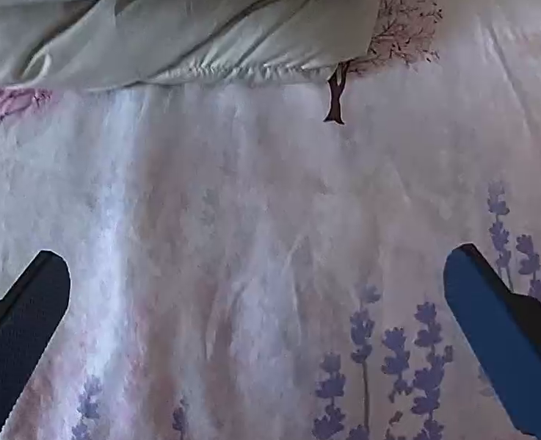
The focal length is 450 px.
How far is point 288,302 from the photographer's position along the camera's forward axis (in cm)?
15.2

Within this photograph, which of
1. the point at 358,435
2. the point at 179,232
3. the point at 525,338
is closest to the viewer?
the point at 525,338

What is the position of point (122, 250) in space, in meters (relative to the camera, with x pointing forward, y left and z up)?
(0.165, 0.055, -0.013)

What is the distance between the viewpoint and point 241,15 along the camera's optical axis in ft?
0.532

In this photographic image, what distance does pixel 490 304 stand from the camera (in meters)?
0.089

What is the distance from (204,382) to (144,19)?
0.131 metres

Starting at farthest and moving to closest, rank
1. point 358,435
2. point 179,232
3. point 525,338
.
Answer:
point 179,232 → point 358,435 → point 525,338

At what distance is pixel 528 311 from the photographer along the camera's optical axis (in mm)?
81

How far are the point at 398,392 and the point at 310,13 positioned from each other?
142 millimetres

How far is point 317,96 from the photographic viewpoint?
193 mm

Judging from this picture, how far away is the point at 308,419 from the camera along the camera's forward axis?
133 mm

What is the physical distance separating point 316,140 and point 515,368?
0.417 ft

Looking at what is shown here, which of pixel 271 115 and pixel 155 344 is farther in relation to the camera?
pixel 271 115

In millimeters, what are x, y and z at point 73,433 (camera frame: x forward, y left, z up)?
(130, 63, -74)

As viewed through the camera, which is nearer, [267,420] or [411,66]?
[267,420]

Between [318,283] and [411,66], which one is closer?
[318,283]

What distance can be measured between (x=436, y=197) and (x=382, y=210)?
0.87 inches

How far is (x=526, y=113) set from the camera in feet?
0.592

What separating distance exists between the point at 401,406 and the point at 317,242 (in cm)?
6.4

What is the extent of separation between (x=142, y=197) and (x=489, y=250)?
13.3 cm

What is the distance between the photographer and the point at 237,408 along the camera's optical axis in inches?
5.33

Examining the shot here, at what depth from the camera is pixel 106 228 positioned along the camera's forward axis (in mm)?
171

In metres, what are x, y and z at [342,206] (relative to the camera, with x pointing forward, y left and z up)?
(0.168, -0.027, 0.005)
